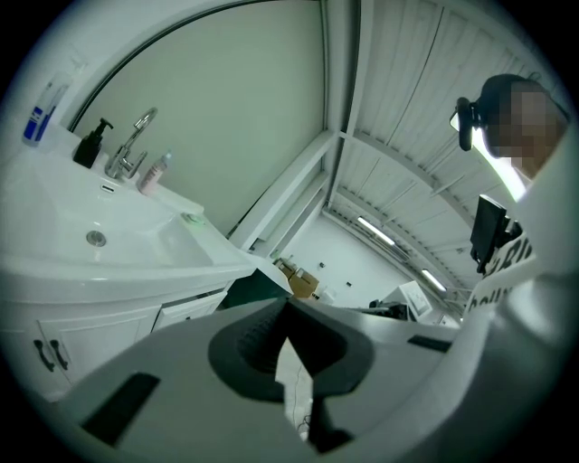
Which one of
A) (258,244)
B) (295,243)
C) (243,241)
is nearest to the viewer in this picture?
(243,241)

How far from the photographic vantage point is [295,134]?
126.6 centimetres

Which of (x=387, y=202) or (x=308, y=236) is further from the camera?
(x=308, y=236)

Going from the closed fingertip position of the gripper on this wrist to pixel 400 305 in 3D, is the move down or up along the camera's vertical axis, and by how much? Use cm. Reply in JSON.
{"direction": "down", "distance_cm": 5.4}

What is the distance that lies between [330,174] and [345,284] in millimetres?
3273

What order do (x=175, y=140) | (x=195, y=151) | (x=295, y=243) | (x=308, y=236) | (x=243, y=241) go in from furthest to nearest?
(x=308, y=236) → (x=295, y=243) → (x=243, y=241) → (x=195, y=151) → (x=175, y=140)

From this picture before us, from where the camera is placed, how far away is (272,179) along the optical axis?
1511mm

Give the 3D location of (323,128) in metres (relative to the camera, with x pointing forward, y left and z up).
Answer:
(1.615, -0.499, 1.449)

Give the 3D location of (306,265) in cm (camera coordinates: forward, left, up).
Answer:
(414.8, -57.3, -104.2)

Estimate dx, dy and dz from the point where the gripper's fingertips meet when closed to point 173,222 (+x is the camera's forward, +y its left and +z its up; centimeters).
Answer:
(36.5, 48.9, 9.2)

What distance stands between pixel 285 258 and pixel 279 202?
2199 millimetres

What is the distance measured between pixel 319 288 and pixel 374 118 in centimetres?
420.6

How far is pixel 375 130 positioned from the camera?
143.2 centimetres

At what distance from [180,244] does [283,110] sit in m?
1.240

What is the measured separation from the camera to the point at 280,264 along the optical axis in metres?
3.021

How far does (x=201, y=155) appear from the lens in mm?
689

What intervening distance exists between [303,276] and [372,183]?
2403mm

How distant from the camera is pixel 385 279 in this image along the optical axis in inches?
151.41

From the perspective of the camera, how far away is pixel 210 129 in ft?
2.045

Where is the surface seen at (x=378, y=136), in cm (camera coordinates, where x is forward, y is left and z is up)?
(147.2, -127.4, 134.9)

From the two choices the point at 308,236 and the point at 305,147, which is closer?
the point at 305,147

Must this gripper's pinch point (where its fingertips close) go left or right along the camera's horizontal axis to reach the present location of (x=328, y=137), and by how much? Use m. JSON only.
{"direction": "right", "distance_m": 0.549}

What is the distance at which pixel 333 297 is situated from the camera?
3.785 m

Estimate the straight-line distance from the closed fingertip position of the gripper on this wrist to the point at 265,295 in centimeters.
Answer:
113.1

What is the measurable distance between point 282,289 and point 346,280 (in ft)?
11.963

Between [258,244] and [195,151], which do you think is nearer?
[195,151]

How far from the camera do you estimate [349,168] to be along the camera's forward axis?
242.5 centimetres
